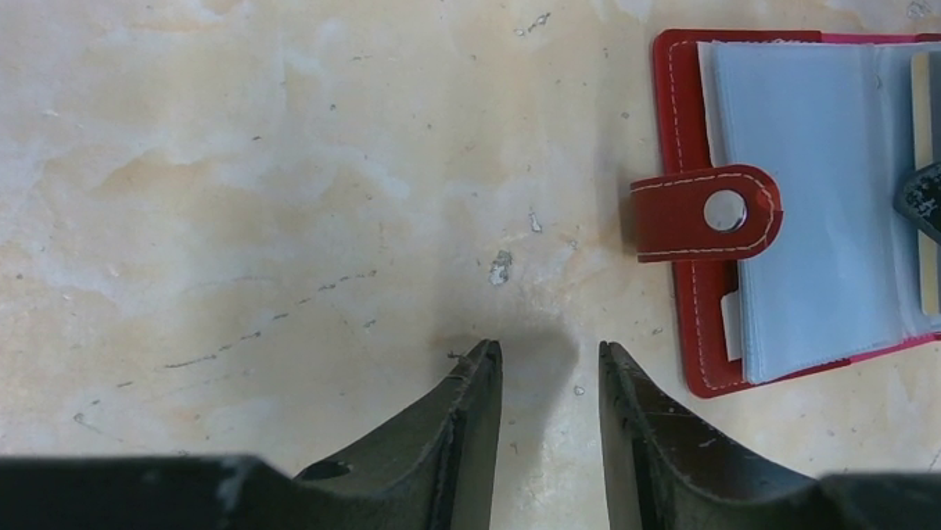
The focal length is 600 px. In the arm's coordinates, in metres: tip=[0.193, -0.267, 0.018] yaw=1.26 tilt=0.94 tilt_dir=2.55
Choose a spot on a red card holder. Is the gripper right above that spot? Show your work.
Red card holder: at (701, 250)
Spot straight below the gripper: (533, 351)
Gap right in the picture ~ 0.029 m
Gap up in the picture ~ 0.026 m
Picture right, in the arm's axes = (cos(yaw), sin(yaw)) = (cos(1.26), sin(1.26)) = (0.306, 0.952)
Picture up, in the arm's axes = (-sin(yaw), cos(yaw)) = (-0.952, 0.306)
Move = gap right * picture right + gap up * picture up = 0.029 * (0.306, 0.952) + 0.026 * (-0.952, 0.306) = (-0.016, 0.036) m
Target = tip + move = (0.193, -0.267) + (-0.016, 0.036) = (0.177, -0.231) m
Length of the move = sqrt((-0.016)**2 + 0.036**2) = 0.039 m
Lined up (within 0.02 m)? 0.039 >= 0.02, so no
